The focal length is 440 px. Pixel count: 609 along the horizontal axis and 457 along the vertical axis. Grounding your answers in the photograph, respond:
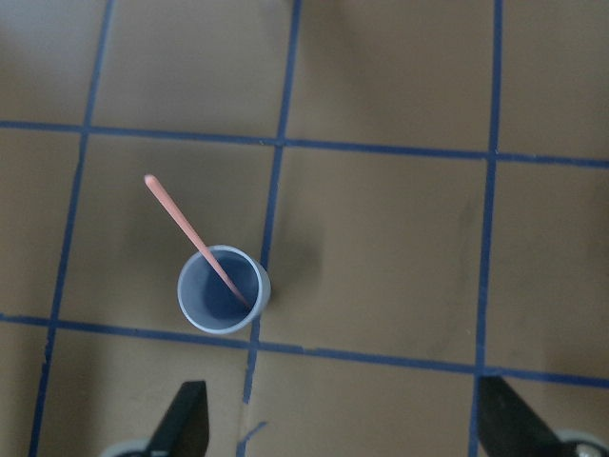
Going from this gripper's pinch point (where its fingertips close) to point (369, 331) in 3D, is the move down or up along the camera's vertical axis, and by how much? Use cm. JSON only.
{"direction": "down", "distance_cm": 5.7}

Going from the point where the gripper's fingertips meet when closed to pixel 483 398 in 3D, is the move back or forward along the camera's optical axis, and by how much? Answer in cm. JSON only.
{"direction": "back", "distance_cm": 2.0}

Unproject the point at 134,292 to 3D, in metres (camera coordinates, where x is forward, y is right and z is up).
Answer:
(0.513, -0.205, -0.078)

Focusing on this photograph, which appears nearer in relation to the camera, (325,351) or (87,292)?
(325,351)

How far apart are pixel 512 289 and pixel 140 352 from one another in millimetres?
421

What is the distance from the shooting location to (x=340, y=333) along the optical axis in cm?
48.6

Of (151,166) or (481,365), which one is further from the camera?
(151,166)

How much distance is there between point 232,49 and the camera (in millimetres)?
539

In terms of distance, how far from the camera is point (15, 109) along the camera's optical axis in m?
0.556

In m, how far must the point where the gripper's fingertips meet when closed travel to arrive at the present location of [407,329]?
0.339

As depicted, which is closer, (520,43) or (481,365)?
(481,365)

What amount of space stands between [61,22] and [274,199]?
1.211 feet

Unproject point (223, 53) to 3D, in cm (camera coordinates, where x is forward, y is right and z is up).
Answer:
(54.0, -10.7, 21.1)

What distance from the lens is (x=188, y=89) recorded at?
537 millimetres

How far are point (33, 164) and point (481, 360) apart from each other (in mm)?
576

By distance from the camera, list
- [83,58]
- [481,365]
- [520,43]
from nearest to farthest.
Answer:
[481,365] → [520,43] → [83,58]

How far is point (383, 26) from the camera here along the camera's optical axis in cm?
52.6

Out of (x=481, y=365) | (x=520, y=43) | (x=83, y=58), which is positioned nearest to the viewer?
(x=481, y=365)

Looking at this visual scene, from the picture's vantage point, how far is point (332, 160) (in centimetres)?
51.1

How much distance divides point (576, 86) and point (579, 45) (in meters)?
0.050

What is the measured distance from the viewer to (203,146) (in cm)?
52.7

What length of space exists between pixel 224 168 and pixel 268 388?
25.7cm

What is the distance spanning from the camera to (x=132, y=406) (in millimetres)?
497

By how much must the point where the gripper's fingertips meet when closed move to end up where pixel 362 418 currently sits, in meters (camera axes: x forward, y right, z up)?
(0.314, 0.045, -0.148)

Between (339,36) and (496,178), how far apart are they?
0.249 meters

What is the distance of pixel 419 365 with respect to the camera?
1.558ft

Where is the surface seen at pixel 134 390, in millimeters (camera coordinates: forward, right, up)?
(499, -199, -188)
